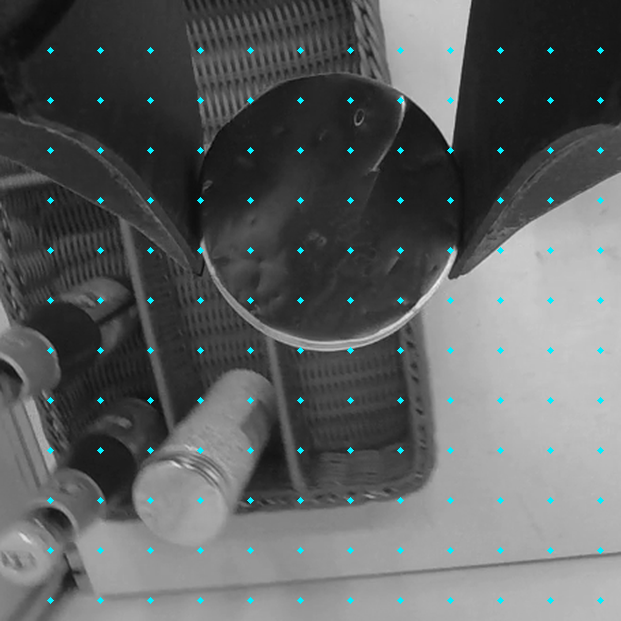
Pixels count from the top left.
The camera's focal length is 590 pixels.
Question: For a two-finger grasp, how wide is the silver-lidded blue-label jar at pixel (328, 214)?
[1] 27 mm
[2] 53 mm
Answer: 2

